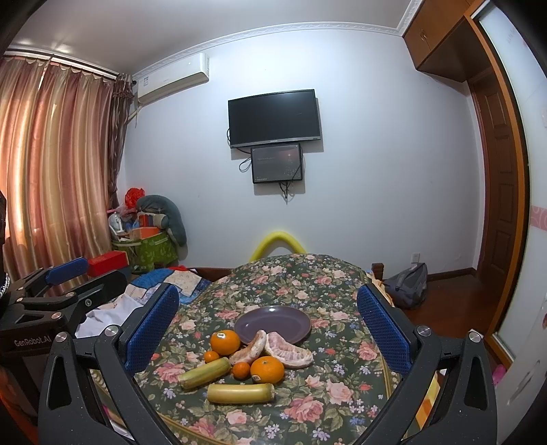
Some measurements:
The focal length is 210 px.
Query: What's farther from the viewpoint: the surface at [175, 113] or the backpack at [406, 284]?
A: the backpack at [406, 284] B: the surface at [175, 113]
Result: B
Query: Which one is farther, camera-wise: the surface at [220, 246] or the purple plate at [273, 320]?
A: the surface at [220, 246] B: the purple plate at [273, 320]
Result: A
Query: Depth reading at the floral table at [297, 274]?
A: 0.82 m B: 1.78 m
Result: A
Query: How far does the camera sit from the surface at [388, 196]?
A: 1.52 m B: 3.00 m C: 1.08 m D: 2.13 m
Result: A
Query: Please report the distance between the lens and the surface at [236, 384].
A: 0.14 m B: 0.31 m C: 0.68 m
Result: B
Query: Which is nearer to the camera, would you say: the surface at [400, 73] or the surface at [252, 364]?
A: the surface at [400, 73] B: the surface at [252, 364]
Result: B
Query: distance camera the surface at [100, 161]
A: 5.17 m B: 2.83 m C: 1.55 m D: 0.85 m
Result: C
Query: how far is it the purple plate at [273, 320] to the backpack at [406, 284]
A: 1.27 m B: 2.17 m C: 0.75 m
Result: A
